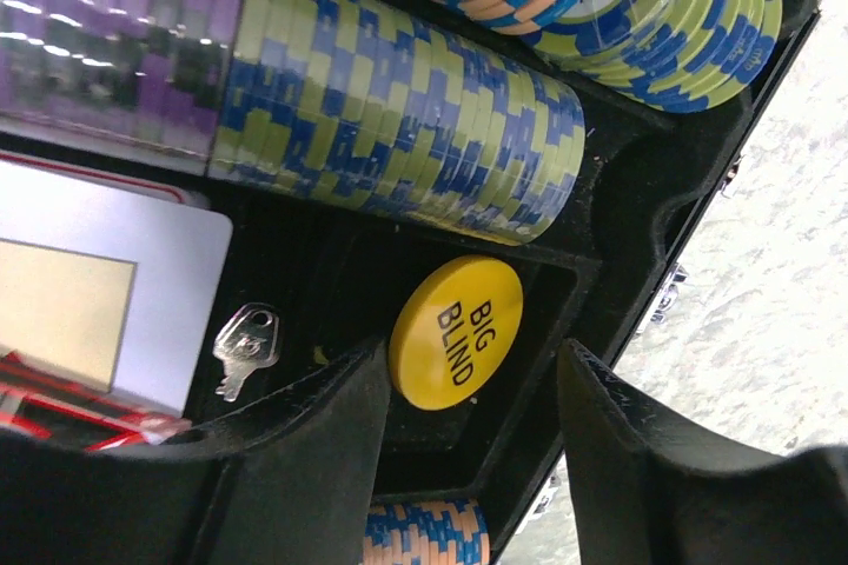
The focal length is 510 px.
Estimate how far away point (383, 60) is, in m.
0.083
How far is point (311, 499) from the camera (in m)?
0.085
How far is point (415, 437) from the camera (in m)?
0.187
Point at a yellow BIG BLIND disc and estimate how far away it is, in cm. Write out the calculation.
Position in the image: (461, 317)
Edges: (405, 397), (505, 264)
Span in the image = √((505 - 405)² + (397 - 264)²) = 166 px
Real span ≈ 4.8 cm
Depth = focal length × real span / span in the image = 510 × 4.8 / 166 = 14.7 cm
